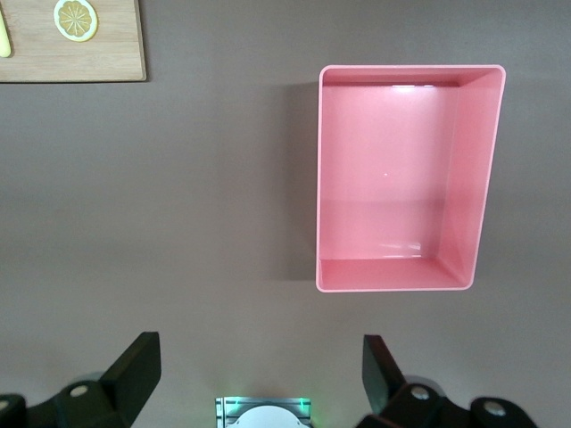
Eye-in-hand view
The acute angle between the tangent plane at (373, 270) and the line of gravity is 2°.
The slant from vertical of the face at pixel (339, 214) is 90°.
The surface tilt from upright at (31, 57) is 88°.
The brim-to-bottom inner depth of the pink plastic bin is 9.5 cm.
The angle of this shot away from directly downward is 16°.
